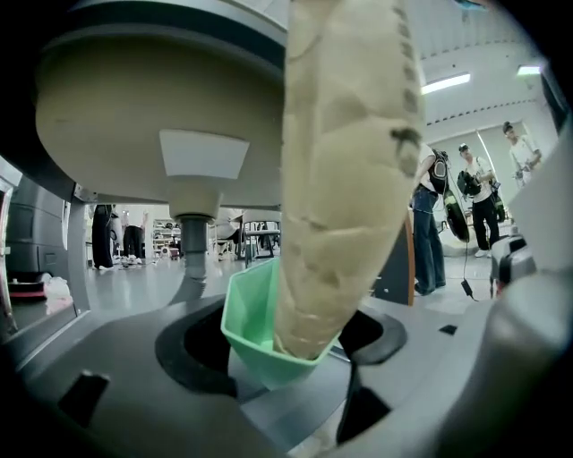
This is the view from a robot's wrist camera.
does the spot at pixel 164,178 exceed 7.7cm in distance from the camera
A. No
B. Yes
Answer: B.
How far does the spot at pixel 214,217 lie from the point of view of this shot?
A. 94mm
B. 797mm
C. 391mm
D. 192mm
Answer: D.
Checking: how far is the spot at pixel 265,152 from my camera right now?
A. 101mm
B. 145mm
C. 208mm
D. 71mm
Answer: B.
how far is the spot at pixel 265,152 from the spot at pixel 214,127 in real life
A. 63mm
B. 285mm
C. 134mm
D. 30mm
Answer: A.
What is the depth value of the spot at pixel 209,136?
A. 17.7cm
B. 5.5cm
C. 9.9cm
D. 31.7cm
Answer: C.
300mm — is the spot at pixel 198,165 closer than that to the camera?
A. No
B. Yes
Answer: B.
